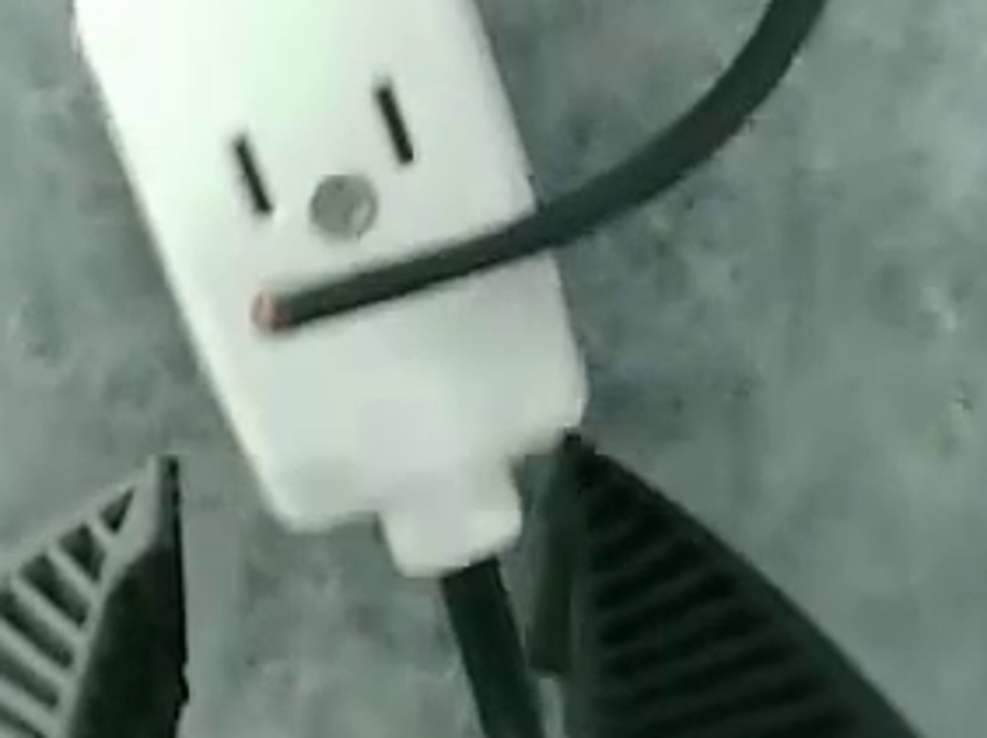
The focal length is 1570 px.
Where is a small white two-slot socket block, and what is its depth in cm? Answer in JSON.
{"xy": [292, 64], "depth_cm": 12.7}
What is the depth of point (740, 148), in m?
0.149
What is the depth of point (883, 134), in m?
0.149
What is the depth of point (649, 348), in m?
0.148
